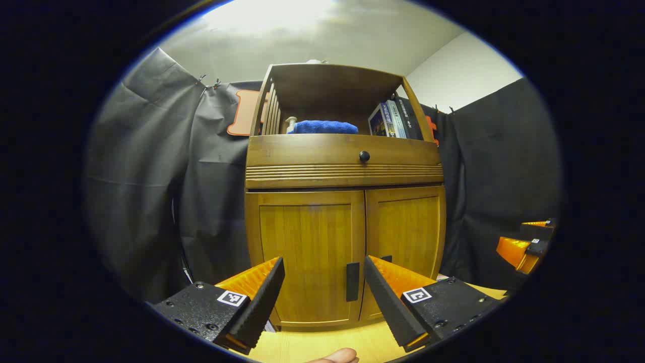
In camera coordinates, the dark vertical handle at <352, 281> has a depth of 12 inches.
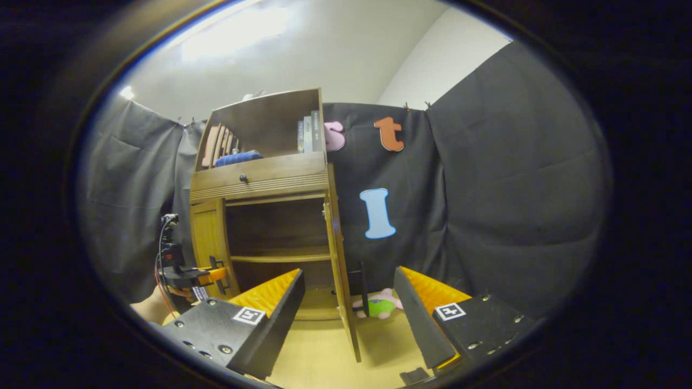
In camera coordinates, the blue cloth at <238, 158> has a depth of 21 inches.
